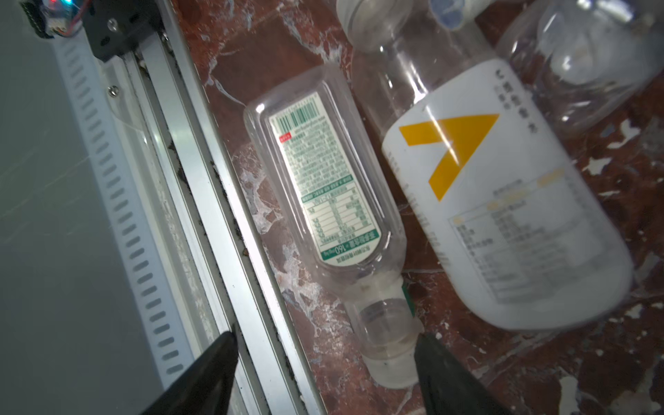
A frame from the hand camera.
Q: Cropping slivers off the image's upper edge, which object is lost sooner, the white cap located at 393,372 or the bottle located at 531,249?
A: The bottle.
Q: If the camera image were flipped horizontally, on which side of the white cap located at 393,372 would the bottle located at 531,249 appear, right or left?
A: Left.
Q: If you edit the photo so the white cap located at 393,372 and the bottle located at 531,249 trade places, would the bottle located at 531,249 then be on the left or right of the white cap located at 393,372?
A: Left.
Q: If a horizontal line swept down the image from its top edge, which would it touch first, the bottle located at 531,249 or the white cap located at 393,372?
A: The bottle.
